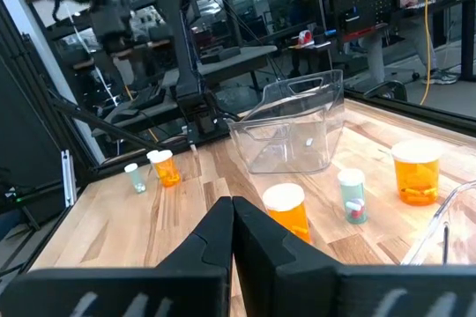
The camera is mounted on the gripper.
Input: Let's figure out how wide the white cap at (283, 196) is.
Output: 4.5 centimetres
Input: distance from camera to the white cap at (283, 196)?
Output: 31.8 centimetres
